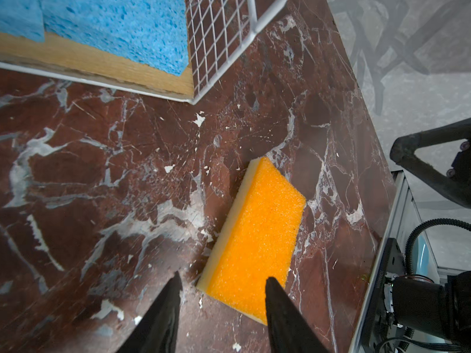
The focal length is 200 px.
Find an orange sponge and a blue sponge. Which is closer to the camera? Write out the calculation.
Orange sponge: at (254, 246), depth ≈ 15.8 cm
Blue sponge: at (138, 30), depth ≈ 12.1 cm
Depths: 12.1 < 15.8
Answer: blue sponge
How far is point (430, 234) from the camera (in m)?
0.53
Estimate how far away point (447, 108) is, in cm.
39.8
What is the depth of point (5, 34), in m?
0.10
